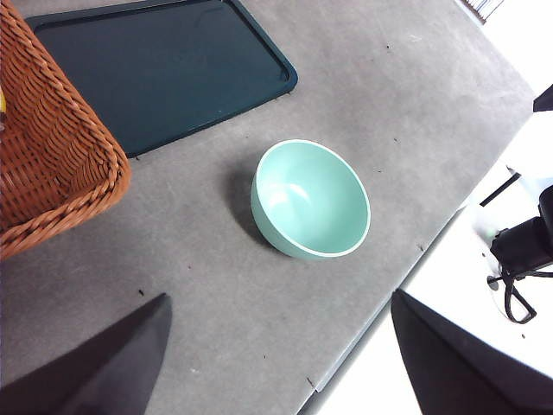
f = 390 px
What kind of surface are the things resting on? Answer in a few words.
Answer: A grey, speckled countertop or tabletop.
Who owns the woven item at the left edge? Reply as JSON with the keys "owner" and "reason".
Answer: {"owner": null, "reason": "The photo doesn't show who it belongs to."}
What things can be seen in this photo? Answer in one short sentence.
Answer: There is a pale green bowl, a dark tray, part of a brown woven basket, and some black equipment at the right edge, with the dark gripper fingers at the bottom.
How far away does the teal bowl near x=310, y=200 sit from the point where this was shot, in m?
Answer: 0.417
